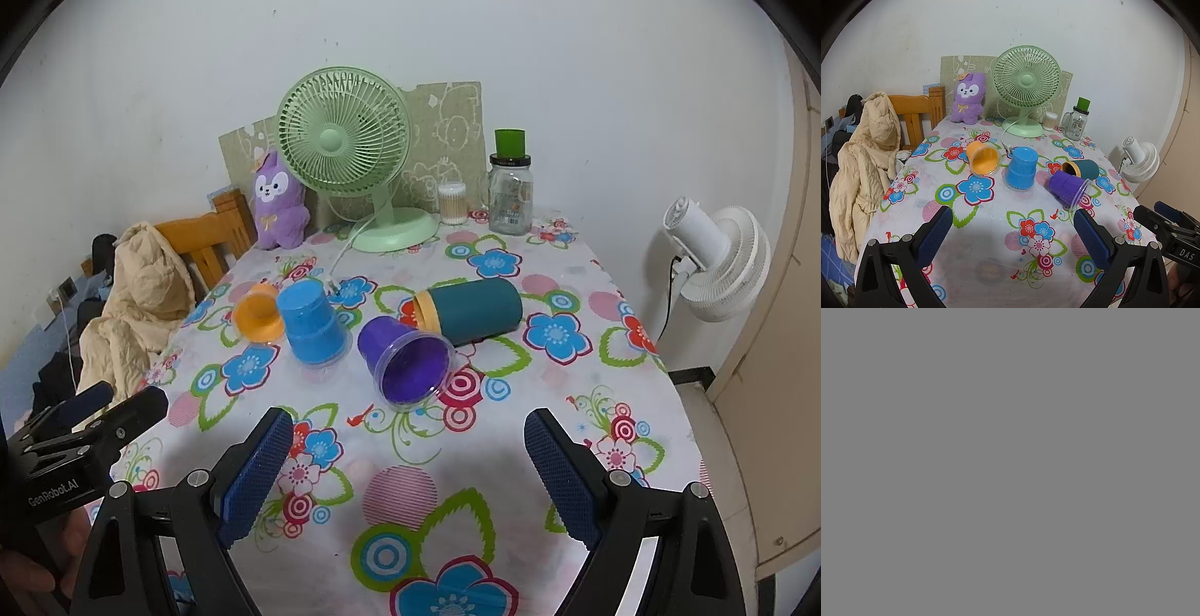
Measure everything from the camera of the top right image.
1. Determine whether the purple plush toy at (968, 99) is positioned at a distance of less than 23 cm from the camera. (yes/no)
no
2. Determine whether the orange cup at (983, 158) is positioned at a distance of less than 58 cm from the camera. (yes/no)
yes
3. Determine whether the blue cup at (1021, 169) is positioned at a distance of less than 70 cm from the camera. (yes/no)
yes
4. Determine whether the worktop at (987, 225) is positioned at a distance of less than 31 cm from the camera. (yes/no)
yes
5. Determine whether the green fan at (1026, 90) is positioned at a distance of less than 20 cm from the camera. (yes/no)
no
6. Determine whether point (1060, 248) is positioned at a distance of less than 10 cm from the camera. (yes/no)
no
